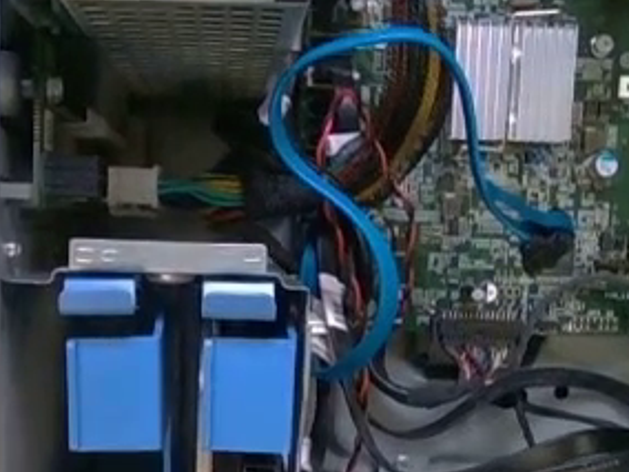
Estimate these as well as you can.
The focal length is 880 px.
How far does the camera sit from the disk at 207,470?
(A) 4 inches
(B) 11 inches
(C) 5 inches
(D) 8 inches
D
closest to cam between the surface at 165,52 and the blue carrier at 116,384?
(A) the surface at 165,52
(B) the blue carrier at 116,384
B
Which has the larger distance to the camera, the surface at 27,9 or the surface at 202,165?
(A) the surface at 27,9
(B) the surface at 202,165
B
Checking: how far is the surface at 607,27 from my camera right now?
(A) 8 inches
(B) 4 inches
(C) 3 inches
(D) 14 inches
D
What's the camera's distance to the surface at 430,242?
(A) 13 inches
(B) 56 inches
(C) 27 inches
A
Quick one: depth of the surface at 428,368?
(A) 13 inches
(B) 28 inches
A
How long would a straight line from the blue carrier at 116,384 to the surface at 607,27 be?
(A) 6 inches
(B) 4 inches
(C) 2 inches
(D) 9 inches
D
